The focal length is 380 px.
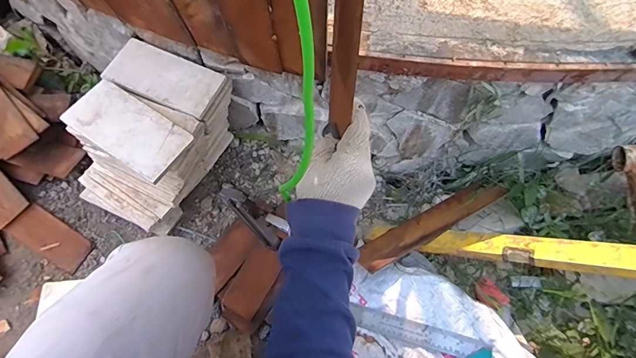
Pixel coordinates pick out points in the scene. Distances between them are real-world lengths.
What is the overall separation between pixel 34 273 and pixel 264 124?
0.58 m

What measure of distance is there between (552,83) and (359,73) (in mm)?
310

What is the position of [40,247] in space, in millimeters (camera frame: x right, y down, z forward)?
(-592, 146, 808)

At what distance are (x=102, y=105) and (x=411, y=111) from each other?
548 mm

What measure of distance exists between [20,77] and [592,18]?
1.19 m

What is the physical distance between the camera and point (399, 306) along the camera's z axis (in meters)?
0.70

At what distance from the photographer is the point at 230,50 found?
2.084 ft

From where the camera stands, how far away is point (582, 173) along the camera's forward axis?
0.93 meters

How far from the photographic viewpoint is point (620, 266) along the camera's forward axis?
1.821ft

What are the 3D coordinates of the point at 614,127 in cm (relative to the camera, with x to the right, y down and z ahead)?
(60.0, -10.4, 76.8)

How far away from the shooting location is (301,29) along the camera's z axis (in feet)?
0.78

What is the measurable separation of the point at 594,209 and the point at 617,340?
0.28 metres

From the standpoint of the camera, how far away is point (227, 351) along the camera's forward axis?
2.442 ft

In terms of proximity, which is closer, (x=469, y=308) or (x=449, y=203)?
(x=469, y=308)

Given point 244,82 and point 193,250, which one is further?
point 244,82

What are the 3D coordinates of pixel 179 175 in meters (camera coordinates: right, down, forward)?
(-0.244, -0.007, 0.670)

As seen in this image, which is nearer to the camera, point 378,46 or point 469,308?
point 378,46

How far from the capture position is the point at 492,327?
0.67 meters

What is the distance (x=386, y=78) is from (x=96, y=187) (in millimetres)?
640

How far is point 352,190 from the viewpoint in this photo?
42.3 centimetres

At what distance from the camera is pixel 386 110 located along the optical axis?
0.72 metres

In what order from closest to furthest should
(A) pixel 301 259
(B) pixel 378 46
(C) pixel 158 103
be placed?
(A) pixel 301 259
(B) pixel 378 46
(C) pixel 158 103

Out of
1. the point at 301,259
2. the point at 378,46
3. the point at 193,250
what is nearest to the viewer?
the point at 301,259
